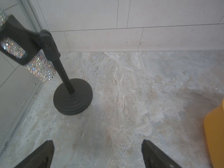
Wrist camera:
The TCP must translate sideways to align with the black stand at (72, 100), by 6.6 cm left.
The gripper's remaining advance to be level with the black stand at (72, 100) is 14.1 cm.
